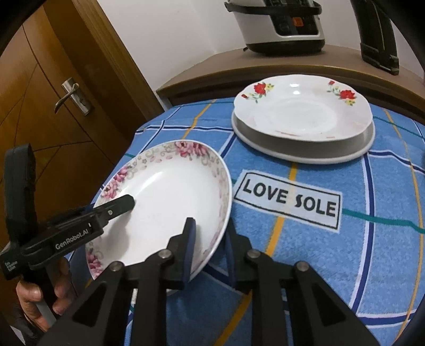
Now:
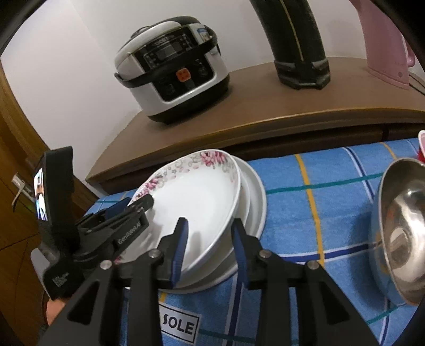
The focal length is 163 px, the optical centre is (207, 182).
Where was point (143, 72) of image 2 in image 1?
[264, 5]
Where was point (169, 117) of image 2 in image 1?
[272, 50]
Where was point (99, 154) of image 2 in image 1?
[174, 74]
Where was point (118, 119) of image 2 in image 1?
[196, 53]
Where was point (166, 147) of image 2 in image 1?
[278, 64]
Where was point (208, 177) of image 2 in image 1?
[326, 90]
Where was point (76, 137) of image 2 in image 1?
[156, 51]
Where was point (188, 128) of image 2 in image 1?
[296, 60]
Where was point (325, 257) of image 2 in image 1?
[412, 166]
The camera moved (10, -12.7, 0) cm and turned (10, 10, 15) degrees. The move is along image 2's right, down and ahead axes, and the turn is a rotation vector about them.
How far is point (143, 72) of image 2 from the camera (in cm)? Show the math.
Same point in image 1: (264, 5)
Lens distortion: too large to triangulate
Depth ~ 21.7 cm
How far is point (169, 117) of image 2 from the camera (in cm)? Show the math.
Same point in image 1: (272, 50)
Lens distortion: too large to triangulate
Depth ~ 29.9 cm
